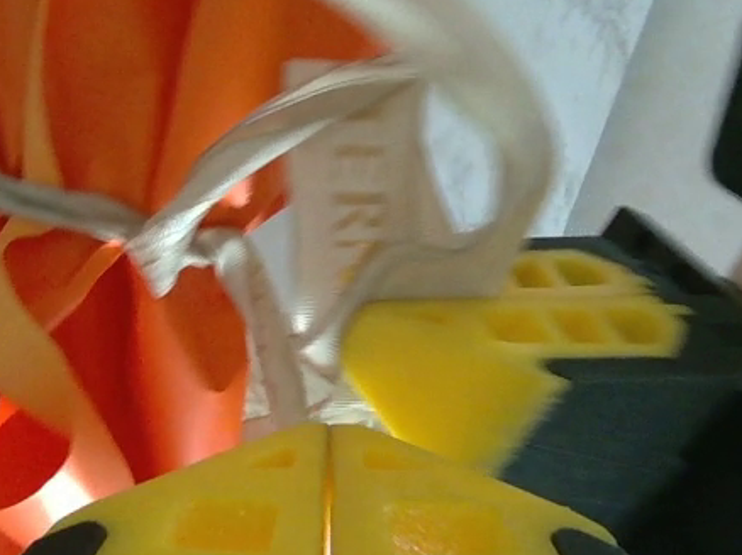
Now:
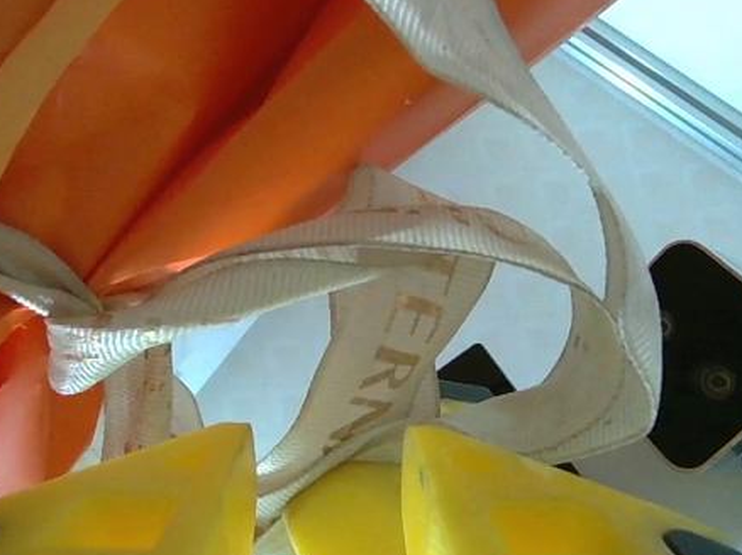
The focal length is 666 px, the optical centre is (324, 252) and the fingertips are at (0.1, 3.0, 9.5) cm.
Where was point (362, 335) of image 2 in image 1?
[314, 188]
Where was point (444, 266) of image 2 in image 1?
[369, 113]
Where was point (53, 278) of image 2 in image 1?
[117, 216]
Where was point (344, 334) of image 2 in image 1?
[300, 191]
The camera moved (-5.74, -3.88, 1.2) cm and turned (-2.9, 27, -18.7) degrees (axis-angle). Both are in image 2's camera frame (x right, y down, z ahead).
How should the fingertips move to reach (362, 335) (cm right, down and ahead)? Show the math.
Same point in image 1: (314, 188)
Lens distortion: small
Without the rotation = (314, 188) rotated by (2.9, -27, 18.7) degrees = (9, 88)
Parallax in x = 9 - 362 = -353 px
Pixels from centre = 9 - 324 = -315 px
Depth = (focal length * move right - pixels from centre * move ahead) / parallax = (666 * (-5.74) - (-315) * 1.2) / (-353) = (-3822.84 - (-378)) / (-353) = -3444.84 / (-353) = 9.8 cm
Right of the camera = (x - centre x) * depth / focal length = (362 - 324) * 9.8 / 666 = 0.6 cm
Down from the camera = (y - centre y) * depth / focal length = (335 - 252) * 9.8 / 666 = 1.2 cm
Offset = (right, down, depth) - fingertips = (0.6, 1.2, 9.8) - (0.1, 3.0, 9.5) = (0.5, -1.8, 0.3) cm
Between the fingers? maybe
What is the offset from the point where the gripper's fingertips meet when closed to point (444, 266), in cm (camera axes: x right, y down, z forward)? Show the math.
Same point in image 1: (369, 113)
Lens distortion: small
Without the rotation = (369, 113) rotated by (2.9, -27, 18.7) degrees = (98, 36)
Parallax in x = 98 - 444 = -346 px
Pixels from centre = 98 - 324 = -226 px
Depth = (focal length * move right - pixels from centre * move ahead) / parallax = (666 * (-5.74) - (-226) * 1.2) / (-346) = (-3822.84 - (-271.2)) / (-346) = -3551.64 / (-346) = 10.3 cm
Right of the camera = (x - centre x) * depth / focal length = (444 - 324) * 10.3 / 666 = 1.9 cm
Down from the camera = (y - centre y) * depth / focal length = (266 - 252) * 10.3 / 666 = 0.2 cm
Offset = (right, down, depth) - fingertips = (1.9, 0.2, 10.3) - (0.1, 3.0, 9.5) = (1.8, -2.8, 0.8) cm
Between the fingers? no
